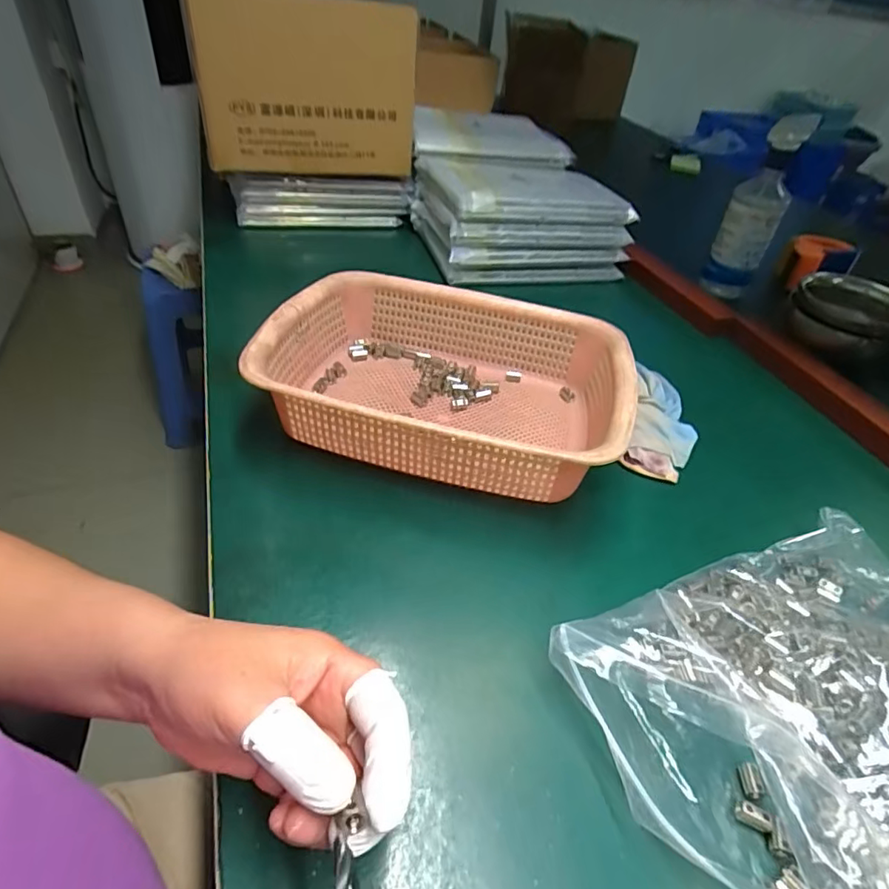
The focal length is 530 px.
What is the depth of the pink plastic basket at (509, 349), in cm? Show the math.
Opposite edges: (245, 344), (632, 427)
Real span ≈ 34.0 cm
Span in pixels = √((632 - 245)² + (427 - 344)²) = 396 px
Depth = focal length × real span / span in pixels = 530 × 34.0 / 396 = 45.5 cm
